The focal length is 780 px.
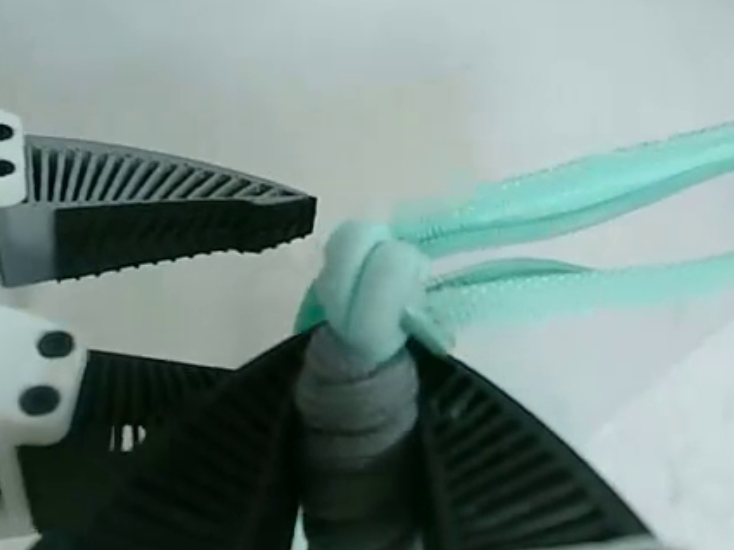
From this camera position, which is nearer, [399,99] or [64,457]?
[64,457]

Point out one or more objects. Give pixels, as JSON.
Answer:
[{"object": "knotted zipper pull cord", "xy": [364, 286]}]

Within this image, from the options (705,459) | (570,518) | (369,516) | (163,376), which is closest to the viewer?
(570,518)

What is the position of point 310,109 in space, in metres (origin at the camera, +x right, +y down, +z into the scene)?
(-0.029, -0.084, 0.394)

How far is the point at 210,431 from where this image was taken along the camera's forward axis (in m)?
0.105

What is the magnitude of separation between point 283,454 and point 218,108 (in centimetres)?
31.1

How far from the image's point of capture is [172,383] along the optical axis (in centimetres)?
14.9

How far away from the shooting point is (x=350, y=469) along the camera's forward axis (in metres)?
0.109

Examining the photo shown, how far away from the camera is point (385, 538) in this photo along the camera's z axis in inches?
4.53

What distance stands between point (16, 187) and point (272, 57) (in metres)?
0.260

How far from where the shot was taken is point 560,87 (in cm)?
41.2

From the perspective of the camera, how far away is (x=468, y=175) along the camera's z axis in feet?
1.278

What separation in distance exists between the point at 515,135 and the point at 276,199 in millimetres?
249

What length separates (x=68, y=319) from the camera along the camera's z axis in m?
0.348

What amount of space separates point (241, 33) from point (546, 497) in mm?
361

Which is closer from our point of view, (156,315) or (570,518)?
(570,518)

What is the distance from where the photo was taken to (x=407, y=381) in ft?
0.357

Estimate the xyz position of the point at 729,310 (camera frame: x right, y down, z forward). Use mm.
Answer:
(178, 18, 378)
